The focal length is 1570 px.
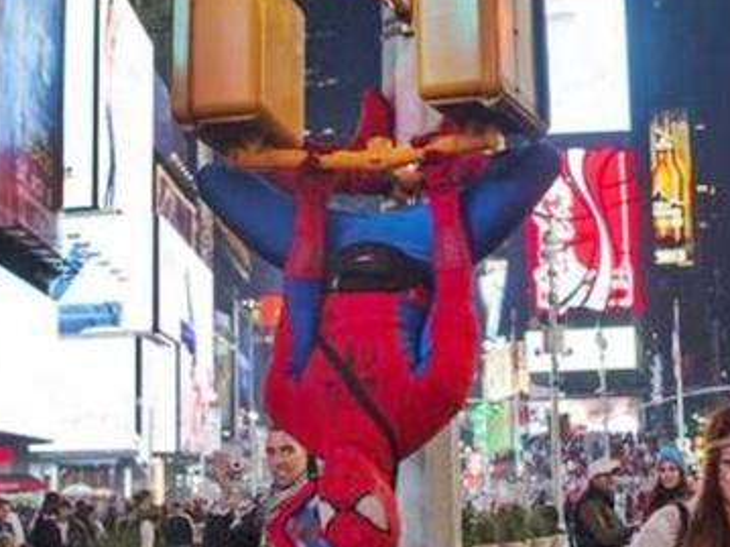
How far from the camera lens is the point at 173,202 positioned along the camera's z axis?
80.6 meters

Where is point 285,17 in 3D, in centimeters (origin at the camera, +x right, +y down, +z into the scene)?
(-22, -71, 439)

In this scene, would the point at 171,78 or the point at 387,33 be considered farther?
the point at 387,33

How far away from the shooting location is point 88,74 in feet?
169

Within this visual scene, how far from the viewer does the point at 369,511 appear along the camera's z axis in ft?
13.3

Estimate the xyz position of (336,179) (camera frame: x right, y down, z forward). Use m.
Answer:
(-0.08, -0.27, 4.61)

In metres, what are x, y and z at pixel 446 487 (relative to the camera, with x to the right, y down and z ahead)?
(0.25, 0.67, 4.91)

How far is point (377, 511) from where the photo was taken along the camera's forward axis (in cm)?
405

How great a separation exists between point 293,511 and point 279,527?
4.0 inches

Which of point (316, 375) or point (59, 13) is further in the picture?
point (59, 13)

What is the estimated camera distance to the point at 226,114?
4209 millimetres

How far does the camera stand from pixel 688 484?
12.1 m

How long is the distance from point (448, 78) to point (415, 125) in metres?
0.83

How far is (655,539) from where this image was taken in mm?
4968

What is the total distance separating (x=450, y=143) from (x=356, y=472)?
3.10 ft

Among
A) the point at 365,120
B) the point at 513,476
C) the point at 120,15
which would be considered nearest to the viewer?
the point at 365,120

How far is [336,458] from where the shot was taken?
4127mm

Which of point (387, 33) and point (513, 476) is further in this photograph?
point (513, 476)

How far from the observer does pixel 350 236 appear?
15.0 ft

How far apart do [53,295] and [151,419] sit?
49.4 feet

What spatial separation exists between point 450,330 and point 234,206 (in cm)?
87

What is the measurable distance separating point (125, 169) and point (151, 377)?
423 inches

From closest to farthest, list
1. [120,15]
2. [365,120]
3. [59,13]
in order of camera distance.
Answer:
[365,120] → [59,13] → [120,15]
